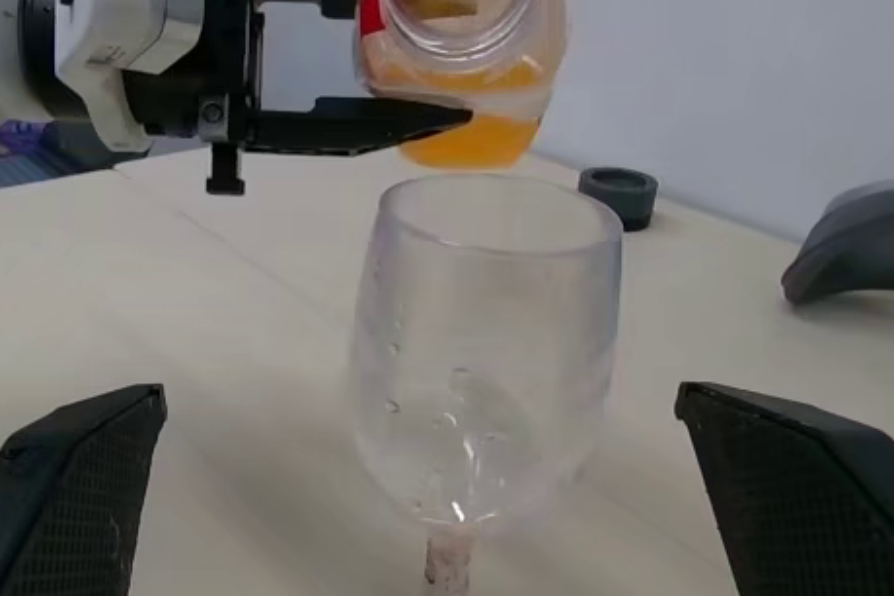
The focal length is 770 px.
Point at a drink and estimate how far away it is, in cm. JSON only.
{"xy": [482, 131], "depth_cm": 23.8}
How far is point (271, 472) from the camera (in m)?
0.35
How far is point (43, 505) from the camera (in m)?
0.07
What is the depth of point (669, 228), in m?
0.61
